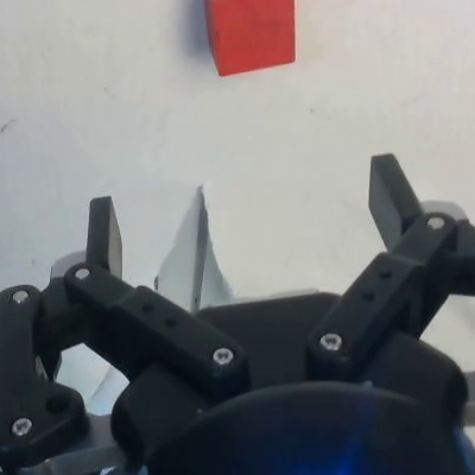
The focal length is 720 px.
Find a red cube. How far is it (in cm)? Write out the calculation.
Position in the image: (249, 35)
Edges: (209, 38), (294, 35)
Size in pixels = √((294 - 209)² + (38 - 35)²) = 85 px
Physical size ≈ 5.3 cm
Depth = focal length × physical size / size in pixels = 720 × 5.3 / 85 = 44.9 cm
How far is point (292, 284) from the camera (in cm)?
65.1
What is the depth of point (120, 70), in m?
0.508
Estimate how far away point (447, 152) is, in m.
0.574
